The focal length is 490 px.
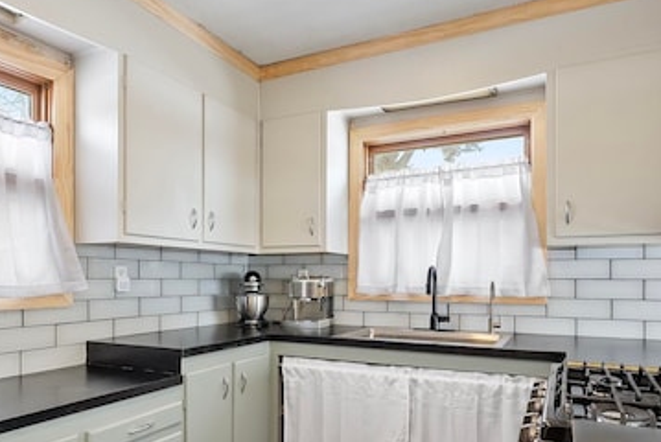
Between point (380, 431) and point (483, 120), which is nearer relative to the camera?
point (380, 431)

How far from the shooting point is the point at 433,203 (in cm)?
284

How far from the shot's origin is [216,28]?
2.73 meters

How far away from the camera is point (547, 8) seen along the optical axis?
2.41m

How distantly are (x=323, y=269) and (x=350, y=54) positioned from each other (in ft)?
4.21

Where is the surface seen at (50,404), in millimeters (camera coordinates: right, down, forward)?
(-894, 591, 1527)

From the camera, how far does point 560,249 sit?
8.24 feet

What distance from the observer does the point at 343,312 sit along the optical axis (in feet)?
9.95

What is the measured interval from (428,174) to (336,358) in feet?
3.93

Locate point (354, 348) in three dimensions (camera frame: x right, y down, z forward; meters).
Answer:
(0.12, 0.64, 2.36)

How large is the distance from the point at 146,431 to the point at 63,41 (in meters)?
1.62

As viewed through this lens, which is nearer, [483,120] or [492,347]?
[492,347]

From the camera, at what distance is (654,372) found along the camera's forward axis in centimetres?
148

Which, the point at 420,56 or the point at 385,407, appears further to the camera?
the point at 420,56

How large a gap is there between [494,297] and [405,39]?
4.79 feet

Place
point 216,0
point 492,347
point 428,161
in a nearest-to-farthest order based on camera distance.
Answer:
point 492,347 < point 216,0 < point 428,161

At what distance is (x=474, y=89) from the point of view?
255 cm

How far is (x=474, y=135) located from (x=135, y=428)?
7.47 ft

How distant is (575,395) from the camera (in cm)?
122

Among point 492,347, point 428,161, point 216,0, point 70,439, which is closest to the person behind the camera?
point 70,439

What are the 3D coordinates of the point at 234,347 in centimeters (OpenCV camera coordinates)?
(-47, 63, 236)

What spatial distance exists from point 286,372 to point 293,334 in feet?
0.69

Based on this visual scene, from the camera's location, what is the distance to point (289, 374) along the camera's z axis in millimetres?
2505
